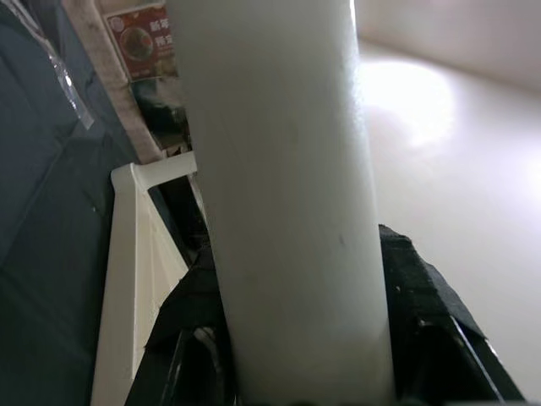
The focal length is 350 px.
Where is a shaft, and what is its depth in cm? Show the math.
Pixel: (287, 211)
Edges: (205, 211), (373, 192)
Apparent size = √((373 - 205)² + (211 - 192)²) = 169 px
True size ≈ 2.9 cm
Distance from the camera = focal length · true size / apparent size = 350 · 2.9 / 169 = 6.0 cm
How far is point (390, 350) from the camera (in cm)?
6.2
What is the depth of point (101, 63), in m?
0.954
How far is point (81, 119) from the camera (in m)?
0.476
